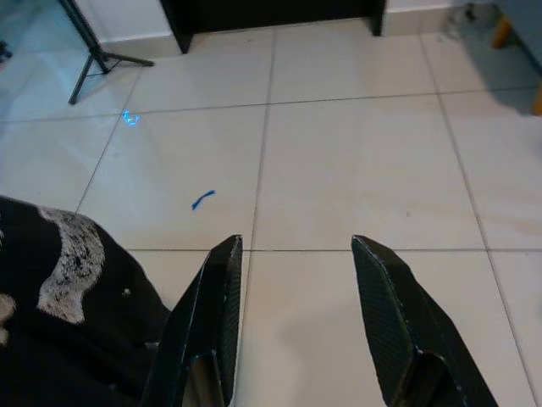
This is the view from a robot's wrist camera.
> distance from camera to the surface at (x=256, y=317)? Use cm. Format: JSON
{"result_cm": 74.9}
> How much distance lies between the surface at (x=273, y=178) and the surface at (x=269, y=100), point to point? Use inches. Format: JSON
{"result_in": 13.0}
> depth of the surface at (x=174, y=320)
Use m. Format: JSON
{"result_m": 0.075}
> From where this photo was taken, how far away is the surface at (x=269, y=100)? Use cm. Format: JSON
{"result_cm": 113.5}
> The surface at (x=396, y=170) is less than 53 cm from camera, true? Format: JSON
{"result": false}
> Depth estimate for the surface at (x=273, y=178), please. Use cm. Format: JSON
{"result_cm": 94.6}
